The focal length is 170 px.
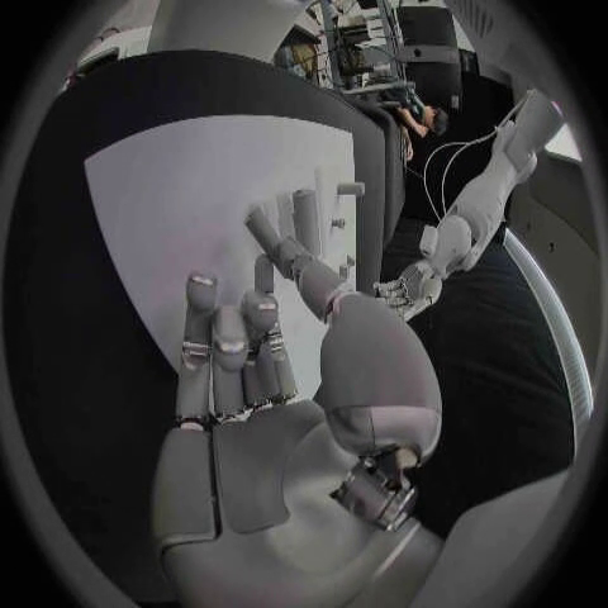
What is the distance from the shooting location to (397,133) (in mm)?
792

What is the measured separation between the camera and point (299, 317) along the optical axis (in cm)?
23.7

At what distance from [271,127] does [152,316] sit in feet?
0.547

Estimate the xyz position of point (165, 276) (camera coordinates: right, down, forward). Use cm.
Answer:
(-9.1, -1.4, 9.3)

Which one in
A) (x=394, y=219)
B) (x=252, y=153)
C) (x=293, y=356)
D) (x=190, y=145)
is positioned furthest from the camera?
(x=394, y=219)

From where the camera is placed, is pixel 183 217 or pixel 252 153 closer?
pixel 183 217

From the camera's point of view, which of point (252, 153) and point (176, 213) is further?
point (252, 153)

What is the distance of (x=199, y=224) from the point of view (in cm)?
10.6

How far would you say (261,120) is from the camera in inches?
4.75

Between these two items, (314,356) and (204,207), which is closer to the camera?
(204,207)

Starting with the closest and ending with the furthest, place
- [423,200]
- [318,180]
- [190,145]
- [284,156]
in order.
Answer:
[190,145] < [284,156] < [318,180] < [423,200]

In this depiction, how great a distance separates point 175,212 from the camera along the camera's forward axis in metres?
0.089

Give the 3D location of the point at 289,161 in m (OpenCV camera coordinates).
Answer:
(-0.011, -0.122, 0.159)

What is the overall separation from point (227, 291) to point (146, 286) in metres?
0.067

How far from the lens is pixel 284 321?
0.211m

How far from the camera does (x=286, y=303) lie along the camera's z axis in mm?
208

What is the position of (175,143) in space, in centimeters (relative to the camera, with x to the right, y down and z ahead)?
(-8.2, -8.4, 7.5)

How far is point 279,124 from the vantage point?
0.447 ft

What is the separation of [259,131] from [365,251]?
0.415m

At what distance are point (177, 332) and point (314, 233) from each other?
0.480 feet

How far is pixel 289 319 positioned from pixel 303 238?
0.088 metres

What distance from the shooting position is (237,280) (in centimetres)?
14.5

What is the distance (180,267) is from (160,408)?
0.098 meters
